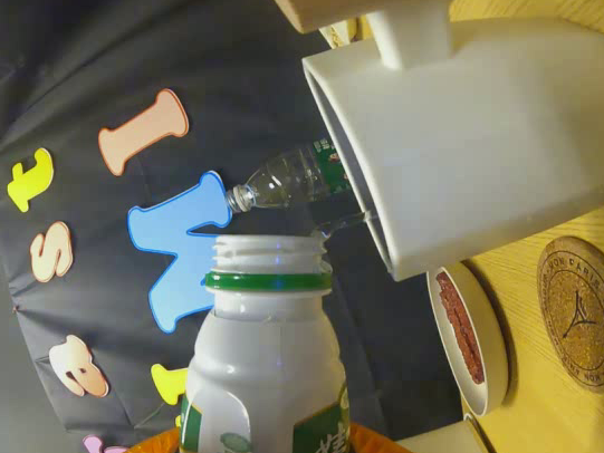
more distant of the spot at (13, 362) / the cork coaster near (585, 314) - The spot at (13, 362).
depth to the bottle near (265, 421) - 83 mm.
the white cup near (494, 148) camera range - 78 mm.
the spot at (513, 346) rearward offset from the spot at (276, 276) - 139 mm.
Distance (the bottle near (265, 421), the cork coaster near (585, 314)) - 150 mm.
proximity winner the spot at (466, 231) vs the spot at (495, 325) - The spot at (466, 231).
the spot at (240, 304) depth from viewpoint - 96 mm.
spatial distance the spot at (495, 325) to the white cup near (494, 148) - 220 mm.
